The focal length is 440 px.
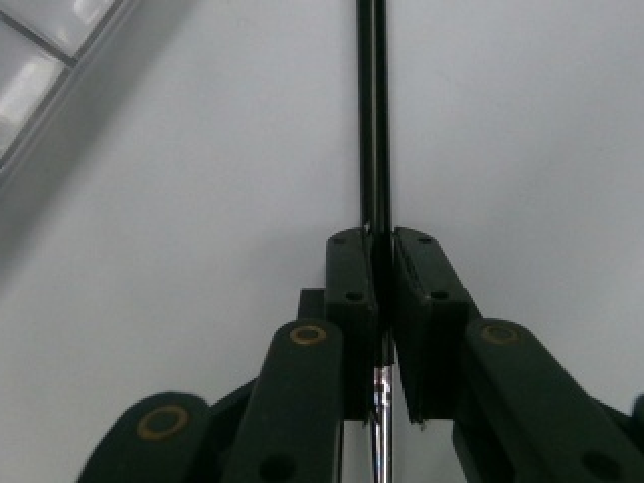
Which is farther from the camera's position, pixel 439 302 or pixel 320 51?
pixel 320 51

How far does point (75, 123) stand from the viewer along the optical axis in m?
0.113

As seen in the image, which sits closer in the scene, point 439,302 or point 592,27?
point 439,302

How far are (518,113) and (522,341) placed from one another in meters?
0.069

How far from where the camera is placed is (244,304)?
112 millimetres

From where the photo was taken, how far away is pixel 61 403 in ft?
0.371

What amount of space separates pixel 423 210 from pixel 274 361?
0.211 feet

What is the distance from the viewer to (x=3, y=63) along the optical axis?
111 millimetres

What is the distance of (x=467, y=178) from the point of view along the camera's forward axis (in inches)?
4.33

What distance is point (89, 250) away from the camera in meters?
0.113

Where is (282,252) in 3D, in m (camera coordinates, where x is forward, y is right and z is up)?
(0.111, -0.010, -0.003)

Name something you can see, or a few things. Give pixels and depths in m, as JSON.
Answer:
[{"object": "thin black pen", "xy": [371, 111], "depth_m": 0.108}, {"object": "white table", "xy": [594, 131], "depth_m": 0.109}]

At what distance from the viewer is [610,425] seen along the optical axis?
0.048m

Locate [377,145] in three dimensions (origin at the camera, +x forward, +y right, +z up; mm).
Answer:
(108, 14, 24)

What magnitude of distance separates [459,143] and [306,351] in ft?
0.238

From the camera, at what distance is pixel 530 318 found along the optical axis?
11.0cm

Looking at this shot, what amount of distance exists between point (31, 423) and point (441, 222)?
11.7cm
